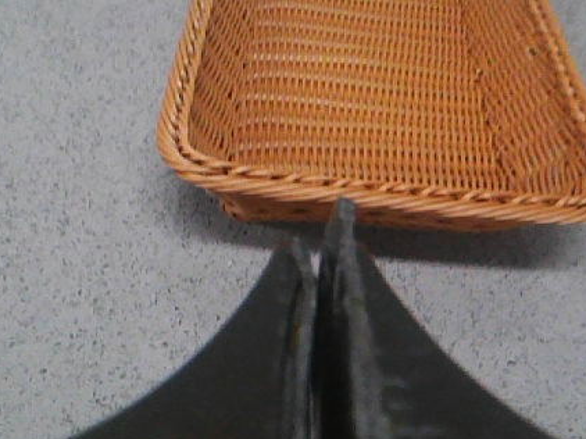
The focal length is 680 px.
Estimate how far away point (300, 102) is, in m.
0.446
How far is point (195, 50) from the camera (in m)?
0.388
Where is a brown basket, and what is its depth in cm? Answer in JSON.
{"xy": [374, 56], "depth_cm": 49.2}
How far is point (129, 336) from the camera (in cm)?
33.1
